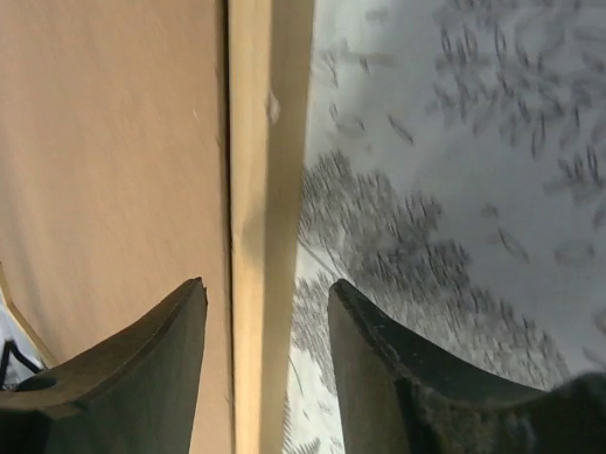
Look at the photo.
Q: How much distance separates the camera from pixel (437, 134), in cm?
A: 11.8 cm
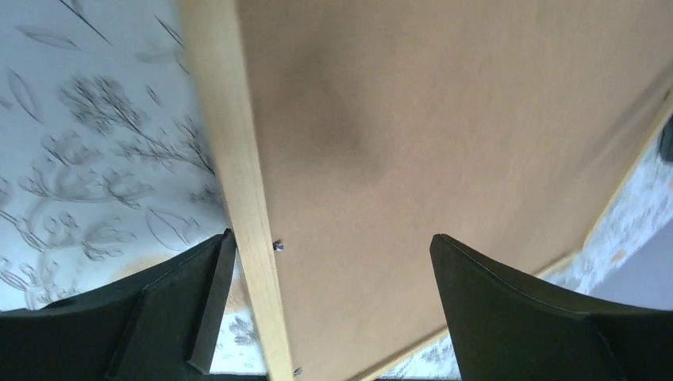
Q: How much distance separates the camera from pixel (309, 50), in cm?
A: 12.5 cm
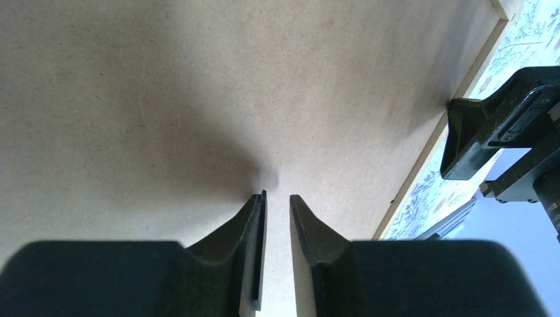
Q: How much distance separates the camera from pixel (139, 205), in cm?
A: 11.3 cm
